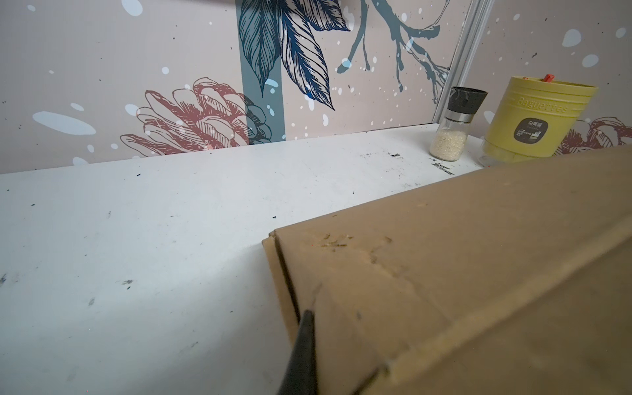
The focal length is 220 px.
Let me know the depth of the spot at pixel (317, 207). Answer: 30 cm.
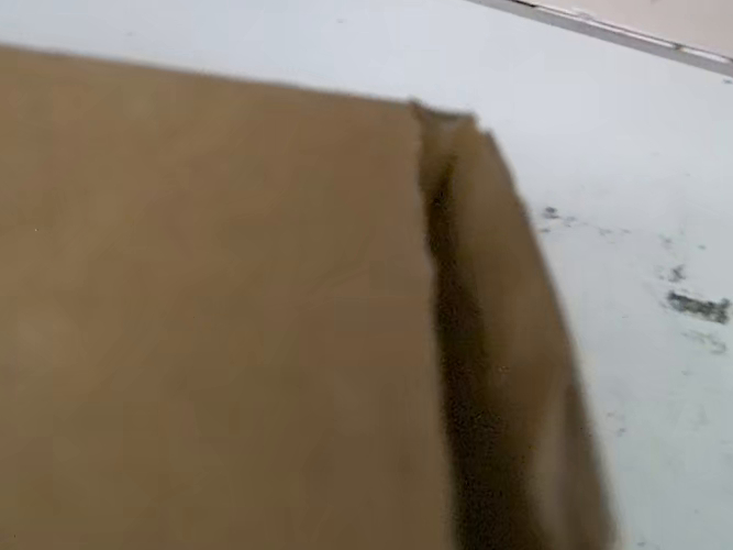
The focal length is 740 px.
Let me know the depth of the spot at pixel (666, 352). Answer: 25 cm.
